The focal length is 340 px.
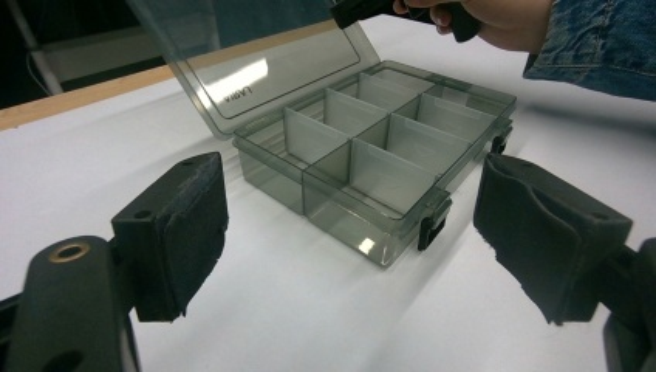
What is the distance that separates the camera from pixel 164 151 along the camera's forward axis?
0.279 metres

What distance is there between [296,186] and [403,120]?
97 mm

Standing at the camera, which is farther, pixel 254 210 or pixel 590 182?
pixel 590 182

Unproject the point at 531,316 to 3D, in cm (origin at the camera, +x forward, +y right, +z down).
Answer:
(17.3, 10.6, 6.8)

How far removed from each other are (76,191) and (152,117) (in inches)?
4.34

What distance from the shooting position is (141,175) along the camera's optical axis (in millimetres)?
253

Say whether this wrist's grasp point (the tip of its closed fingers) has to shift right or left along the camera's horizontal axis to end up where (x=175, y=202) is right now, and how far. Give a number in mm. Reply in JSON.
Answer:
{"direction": "left", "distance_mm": 44}

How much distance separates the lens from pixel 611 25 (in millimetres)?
280

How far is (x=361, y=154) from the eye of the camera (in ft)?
0.731

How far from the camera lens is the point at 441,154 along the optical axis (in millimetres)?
238

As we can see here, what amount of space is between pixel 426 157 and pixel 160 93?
28.9 cm

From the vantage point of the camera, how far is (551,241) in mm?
76

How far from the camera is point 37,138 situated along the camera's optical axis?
11.27 inches

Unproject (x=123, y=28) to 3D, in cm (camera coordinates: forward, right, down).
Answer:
(131.5, -81.0, -62.1)

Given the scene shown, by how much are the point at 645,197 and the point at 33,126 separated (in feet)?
1.685

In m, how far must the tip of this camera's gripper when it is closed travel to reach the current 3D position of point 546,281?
0.057

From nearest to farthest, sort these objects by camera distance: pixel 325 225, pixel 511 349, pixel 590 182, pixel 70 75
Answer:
pixel 511 349, pixel 325 225, pixel 590 182, pixel 70 75

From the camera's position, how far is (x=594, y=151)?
301 mm

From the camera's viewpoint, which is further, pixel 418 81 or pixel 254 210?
pixel 418 81

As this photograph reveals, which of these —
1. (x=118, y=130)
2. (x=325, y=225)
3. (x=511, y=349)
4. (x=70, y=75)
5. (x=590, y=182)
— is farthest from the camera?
(x=70, y=75)

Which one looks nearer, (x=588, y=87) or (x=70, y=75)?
(x=588, y=87)

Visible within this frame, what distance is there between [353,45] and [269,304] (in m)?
0.264

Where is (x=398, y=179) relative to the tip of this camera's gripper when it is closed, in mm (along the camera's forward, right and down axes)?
(102, 35, -6)

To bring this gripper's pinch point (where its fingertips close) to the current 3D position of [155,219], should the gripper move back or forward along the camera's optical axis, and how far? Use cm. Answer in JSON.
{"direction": "back", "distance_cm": 4.4}

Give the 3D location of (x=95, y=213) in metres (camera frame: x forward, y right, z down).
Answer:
(0.221, -0.154, 0.018)

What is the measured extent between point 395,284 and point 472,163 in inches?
4.53

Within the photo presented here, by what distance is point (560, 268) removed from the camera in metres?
0.074
